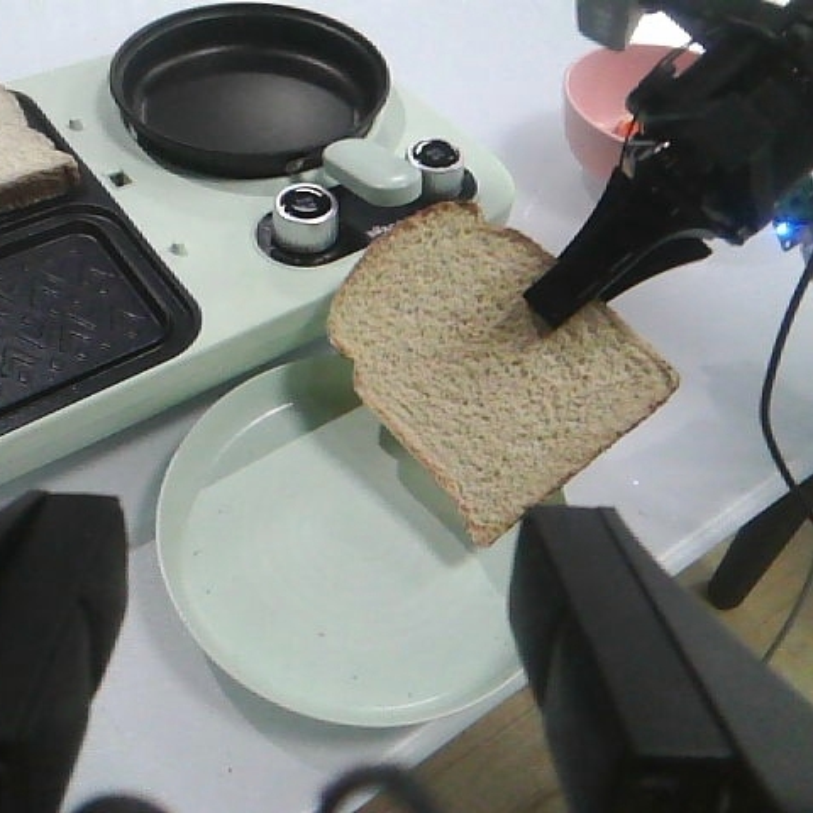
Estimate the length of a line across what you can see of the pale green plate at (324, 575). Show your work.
Physical size ≈ 17.2 cm
Edges: (196, 424), (466, 705)
Size in pixels = √((466 - 196)² + (705 - 424)²) = 390 px
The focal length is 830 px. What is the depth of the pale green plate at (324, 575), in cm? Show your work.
Depth = focal length · physical size / size in pixels = 830 · 17.2 / 390 = 36.6 cm
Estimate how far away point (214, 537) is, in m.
0.377
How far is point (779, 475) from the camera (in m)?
0.423
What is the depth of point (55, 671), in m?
0.082
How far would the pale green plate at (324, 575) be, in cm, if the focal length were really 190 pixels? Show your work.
Depth = focal length · physical size / size in pixels = 190 · 17.2 / 390 = 8.4 cm
